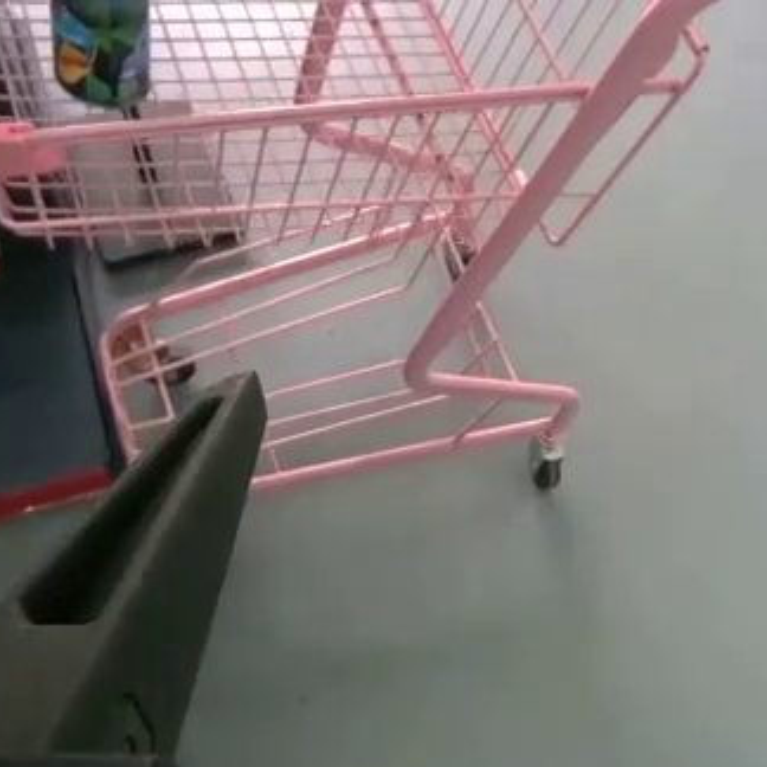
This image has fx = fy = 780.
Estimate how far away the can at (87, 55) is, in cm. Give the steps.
Real span ≈ 6.1 cm
Edges: (55, 55), (147, 55)
Span in the image = 147 − 55 = 92 px
Depth = focal length × real span ÷ span in the image = 780 × 6.1 ÷ 92 = 51.7 cm
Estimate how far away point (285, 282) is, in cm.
125.0
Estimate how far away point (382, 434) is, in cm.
118.2
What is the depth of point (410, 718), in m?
1.025
